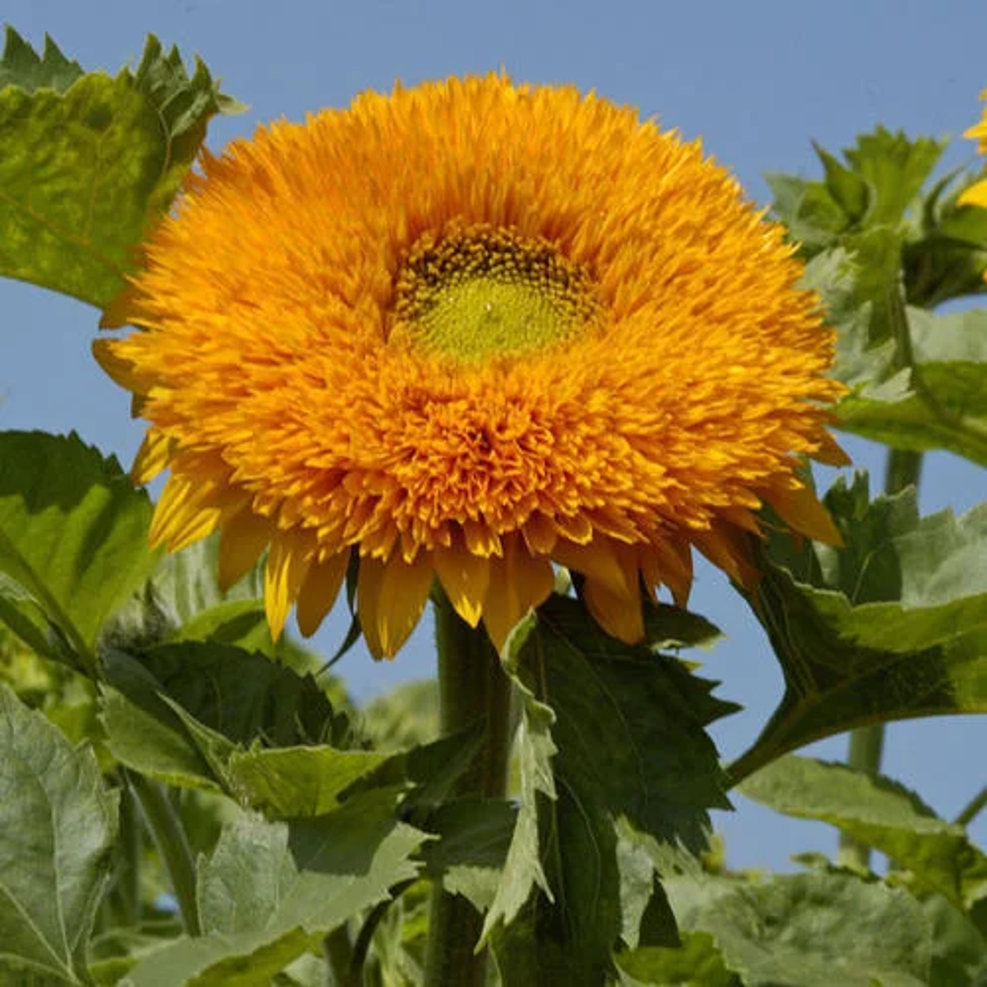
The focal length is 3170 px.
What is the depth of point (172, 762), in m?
0.693
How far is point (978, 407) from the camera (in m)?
0.906
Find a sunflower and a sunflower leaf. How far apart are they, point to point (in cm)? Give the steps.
Sunflower: pixel (470, 360), depth ≈ 69.7 cm
Sunflower leaf: pixel (607, 780), depth ≈ 68.0 cm
Offset in the image plane ≈ 9.5 cm
Depth offset = 69.7 − 68.0 = 1.7 cm
Total distance = √(offset in the image plane² + depth offset²) = √(9.5² + 1.7²) = 9.7 cm
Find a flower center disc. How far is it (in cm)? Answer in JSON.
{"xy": [490, 295], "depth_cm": 70.6}
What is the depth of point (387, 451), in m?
0.666
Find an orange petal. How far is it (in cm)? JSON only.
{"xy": [514, 589], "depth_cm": 67.1}
